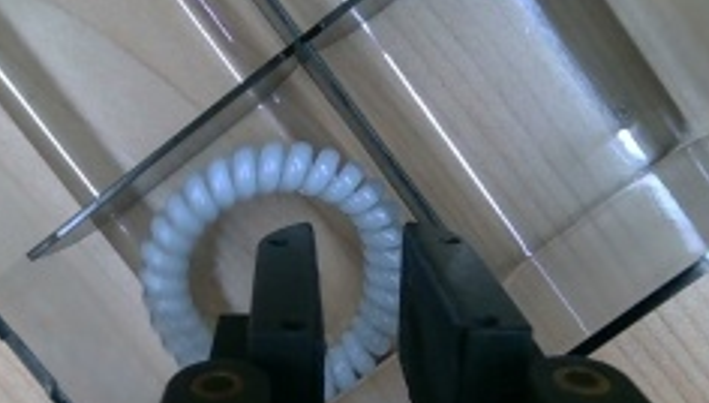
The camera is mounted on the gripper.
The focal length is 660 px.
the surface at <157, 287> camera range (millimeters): 111
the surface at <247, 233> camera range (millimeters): 134
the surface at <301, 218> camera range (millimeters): 137
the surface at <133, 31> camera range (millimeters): 131
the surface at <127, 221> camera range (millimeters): 134
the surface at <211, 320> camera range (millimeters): 131
